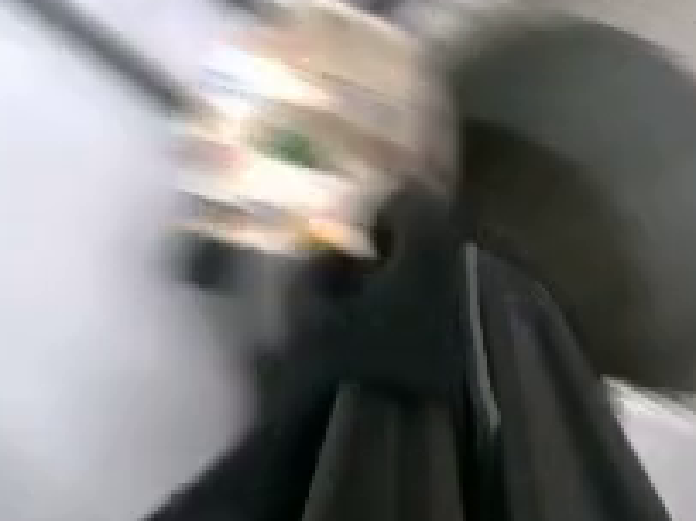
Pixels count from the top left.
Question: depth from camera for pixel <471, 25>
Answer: 0.652 m

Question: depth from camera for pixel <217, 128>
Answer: 0.564 m

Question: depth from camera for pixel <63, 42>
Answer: 1.035 m

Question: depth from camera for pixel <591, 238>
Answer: 1.055 m

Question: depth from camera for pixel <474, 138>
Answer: 1.018 m

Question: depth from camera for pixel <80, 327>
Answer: 0.959 m

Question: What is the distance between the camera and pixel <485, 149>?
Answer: 1.027 m

